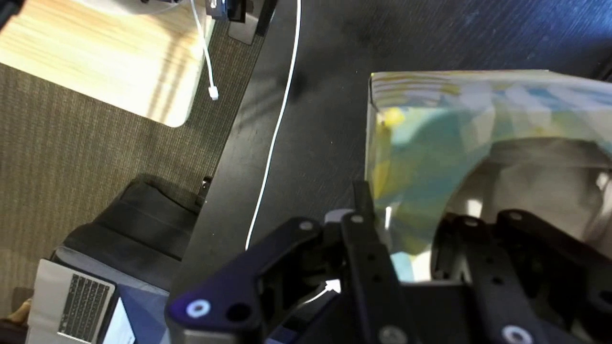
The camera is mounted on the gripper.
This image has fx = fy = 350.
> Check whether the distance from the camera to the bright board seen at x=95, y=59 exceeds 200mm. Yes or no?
yes
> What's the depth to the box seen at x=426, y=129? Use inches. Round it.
5in
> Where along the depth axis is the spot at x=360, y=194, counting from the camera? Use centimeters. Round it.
15cm
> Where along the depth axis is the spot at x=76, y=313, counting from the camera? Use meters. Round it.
1.11m
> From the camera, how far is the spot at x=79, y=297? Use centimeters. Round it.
108cm
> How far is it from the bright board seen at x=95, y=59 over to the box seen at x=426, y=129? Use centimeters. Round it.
46cm
